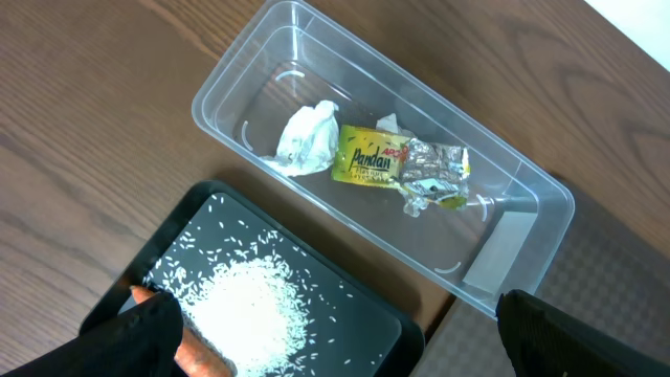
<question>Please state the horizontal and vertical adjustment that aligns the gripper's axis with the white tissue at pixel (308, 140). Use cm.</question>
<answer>3 centimeters left, 3 centimeters down.</answer>
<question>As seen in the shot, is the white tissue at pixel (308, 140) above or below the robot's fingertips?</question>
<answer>Above.</answer>
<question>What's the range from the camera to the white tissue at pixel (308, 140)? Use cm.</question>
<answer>33 centimeters.</answer>
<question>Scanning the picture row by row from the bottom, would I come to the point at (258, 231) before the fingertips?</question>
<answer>No.</answer>
